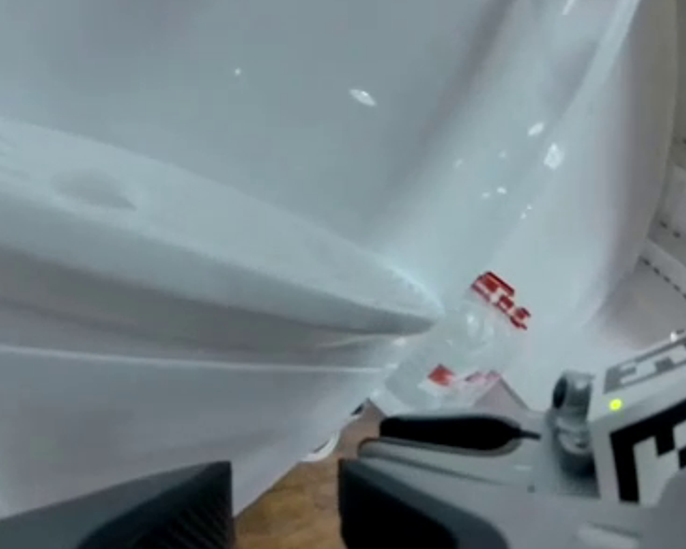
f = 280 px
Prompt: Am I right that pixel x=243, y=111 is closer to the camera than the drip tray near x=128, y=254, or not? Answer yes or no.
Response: no

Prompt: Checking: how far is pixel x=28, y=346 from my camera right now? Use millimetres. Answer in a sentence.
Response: The camera is separated from pixel x=28, y=346 by 49 millimetres.

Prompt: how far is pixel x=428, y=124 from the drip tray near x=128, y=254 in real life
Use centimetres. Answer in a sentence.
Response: Pixel x=428, y=124 lies at a distance from the drip tray near x=128, y=254 of about 13.5 centimetres.

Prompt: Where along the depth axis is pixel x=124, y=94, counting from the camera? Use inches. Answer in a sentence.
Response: The camera sees pixel x=124, y=94 at a depth of 2.4 inches.

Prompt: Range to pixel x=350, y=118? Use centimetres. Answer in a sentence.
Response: Measured from the camera, pixel x=350, y=118 is 11.0 centimetres away.

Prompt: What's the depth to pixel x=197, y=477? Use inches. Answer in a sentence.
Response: The distance from the camera to pixel x=197, y=477 is 2.5 inches.

